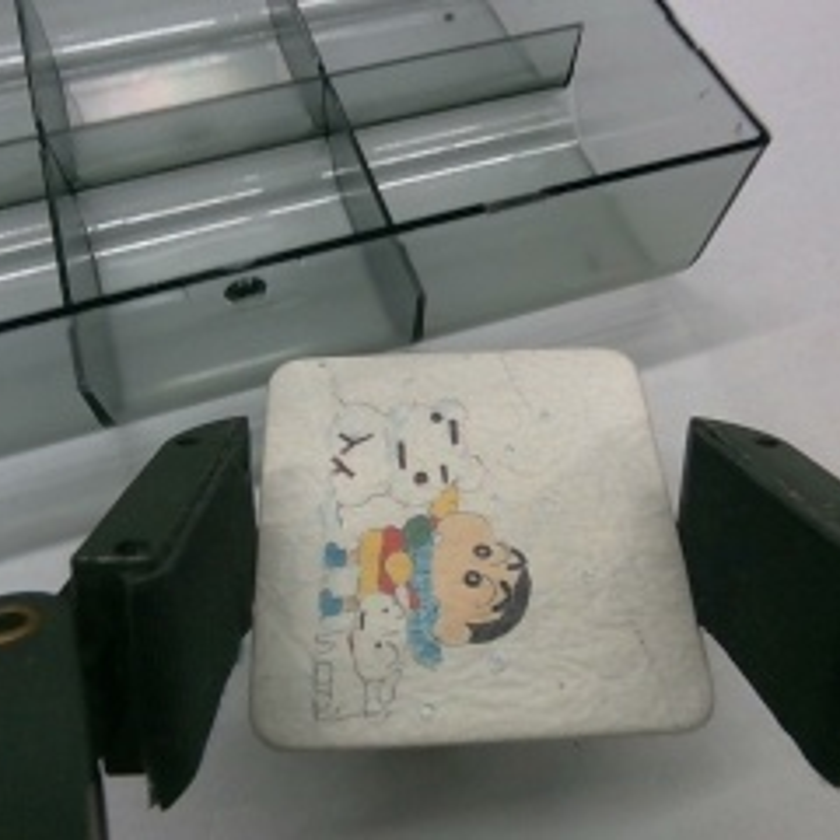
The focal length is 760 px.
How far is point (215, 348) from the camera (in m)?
0.13
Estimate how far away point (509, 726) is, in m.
0.08
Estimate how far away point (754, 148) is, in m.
0.13
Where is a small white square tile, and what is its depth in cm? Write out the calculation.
Pixel: (474, 610)
Edges: (261, 555), (677, 539)
Apparent size = √((677 − 261)² + (555 − 539)²) = 416 px
Real size ≈ 4.9 cm
Distance = focal length × real size / apparent size = 760 × 4.9 / 416 = 9.0 cm
